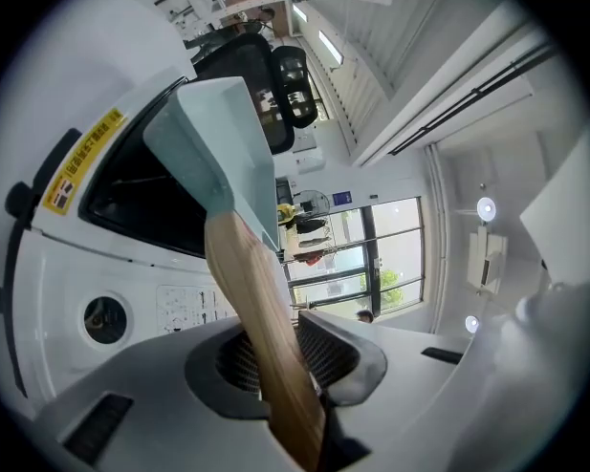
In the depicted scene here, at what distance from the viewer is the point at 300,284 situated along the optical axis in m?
3.854

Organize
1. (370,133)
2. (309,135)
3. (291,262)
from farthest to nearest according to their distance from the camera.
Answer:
(291,262) → (309,135) → (370,133)

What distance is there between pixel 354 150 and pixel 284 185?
174.5 cm

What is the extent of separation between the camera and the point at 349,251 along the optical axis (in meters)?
3.678

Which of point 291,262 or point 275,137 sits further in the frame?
point 291,262

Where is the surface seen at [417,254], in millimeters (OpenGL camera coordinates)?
(3656, -531, -3590)

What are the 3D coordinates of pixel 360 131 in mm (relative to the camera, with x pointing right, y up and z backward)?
(1462, 2299, -2644)

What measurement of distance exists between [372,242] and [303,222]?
1917mm

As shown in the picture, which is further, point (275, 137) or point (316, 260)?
point (316, 260)

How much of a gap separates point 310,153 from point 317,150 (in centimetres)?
18.5

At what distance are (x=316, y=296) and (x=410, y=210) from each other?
3606 mm

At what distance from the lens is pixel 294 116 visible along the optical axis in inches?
20.47

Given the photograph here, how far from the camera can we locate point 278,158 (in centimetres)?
284.9

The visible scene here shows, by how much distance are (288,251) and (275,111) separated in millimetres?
3214

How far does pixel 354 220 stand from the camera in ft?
11.564

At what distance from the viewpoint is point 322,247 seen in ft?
11.657

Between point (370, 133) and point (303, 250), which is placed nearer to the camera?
point (370, 133)

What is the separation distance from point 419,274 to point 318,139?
4854 mm

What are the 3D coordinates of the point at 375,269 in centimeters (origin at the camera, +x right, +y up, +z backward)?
(221.1, -92.0, -364.3)

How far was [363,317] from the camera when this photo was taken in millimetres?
1695

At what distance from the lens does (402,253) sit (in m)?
3.603

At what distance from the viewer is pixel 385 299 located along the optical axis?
3.812 metres

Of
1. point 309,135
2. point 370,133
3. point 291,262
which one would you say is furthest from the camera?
point 291,262
